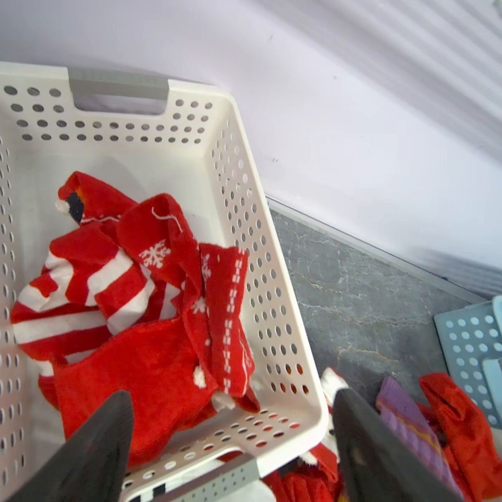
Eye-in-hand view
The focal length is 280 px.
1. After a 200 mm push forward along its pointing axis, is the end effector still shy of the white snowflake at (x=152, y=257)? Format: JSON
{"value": false}
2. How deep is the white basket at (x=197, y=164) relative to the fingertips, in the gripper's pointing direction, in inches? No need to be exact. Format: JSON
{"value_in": 11}
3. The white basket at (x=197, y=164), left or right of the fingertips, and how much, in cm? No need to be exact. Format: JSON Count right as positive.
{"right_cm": -3}
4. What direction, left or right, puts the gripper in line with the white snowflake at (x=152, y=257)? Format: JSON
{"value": "left"}
